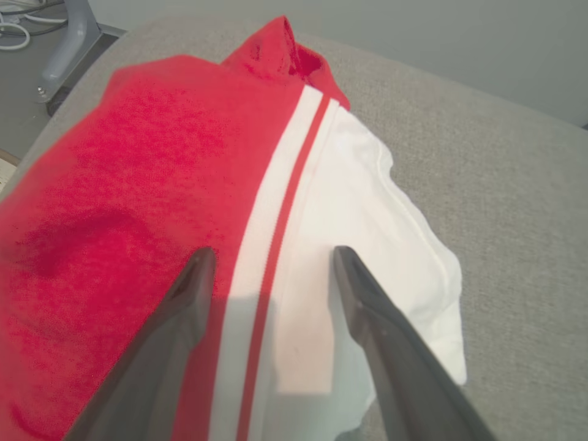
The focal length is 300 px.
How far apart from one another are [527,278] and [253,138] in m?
0.168

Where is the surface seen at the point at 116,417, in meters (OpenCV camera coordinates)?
(-0.032, 0.036, 0.050)

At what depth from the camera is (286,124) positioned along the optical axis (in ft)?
0.395

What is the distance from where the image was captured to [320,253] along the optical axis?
0.353ft

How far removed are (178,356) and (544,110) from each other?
0.670 metres

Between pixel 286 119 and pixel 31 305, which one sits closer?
pixel 31 305

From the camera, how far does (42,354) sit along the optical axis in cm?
8.8

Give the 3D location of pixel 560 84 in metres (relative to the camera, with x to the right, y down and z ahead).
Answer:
(0.412, -0.211, 0.467)

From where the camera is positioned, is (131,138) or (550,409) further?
(550,409)

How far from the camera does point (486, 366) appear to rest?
14.4 cm

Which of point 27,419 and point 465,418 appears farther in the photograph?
point 27,419

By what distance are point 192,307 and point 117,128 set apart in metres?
0.065

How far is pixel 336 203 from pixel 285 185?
21 mm

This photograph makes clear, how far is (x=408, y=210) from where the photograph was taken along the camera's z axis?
134mm

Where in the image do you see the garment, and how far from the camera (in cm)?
(136, 214), 9.1 cm

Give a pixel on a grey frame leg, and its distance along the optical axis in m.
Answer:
(68, 48), 0.537 m

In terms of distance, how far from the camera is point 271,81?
132 millimetres

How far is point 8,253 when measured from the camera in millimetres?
81

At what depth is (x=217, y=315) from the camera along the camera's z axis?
9.4 centimetres
